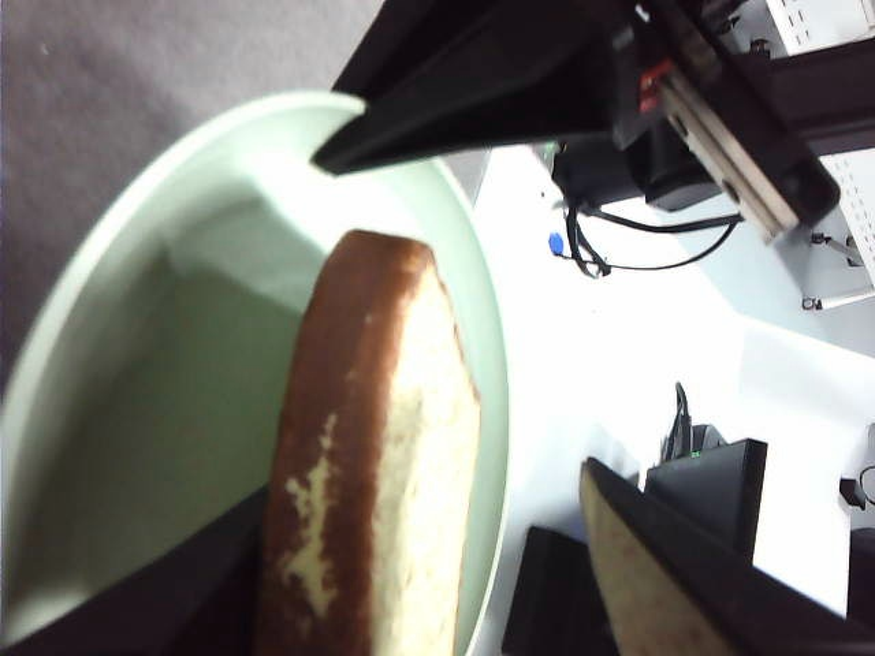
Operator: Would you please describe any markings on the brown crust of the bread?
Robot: The brown crust has irregular pale patches on it.
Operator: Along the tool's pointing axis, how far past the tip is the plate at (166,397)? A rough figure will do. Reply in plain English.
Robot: Looks like 2 cm.
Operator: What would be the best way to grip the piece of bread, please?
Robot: Gently, to avoid squashing it.
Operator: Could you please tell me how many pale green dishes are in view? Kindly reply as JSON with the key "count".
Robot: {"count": 1}
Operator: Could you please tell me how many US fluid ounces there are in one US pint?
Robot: There are 16 US fluid ounces in one US pint.
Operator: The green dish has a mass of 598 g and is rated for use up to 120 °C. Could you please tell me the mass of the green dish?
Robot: 598 g
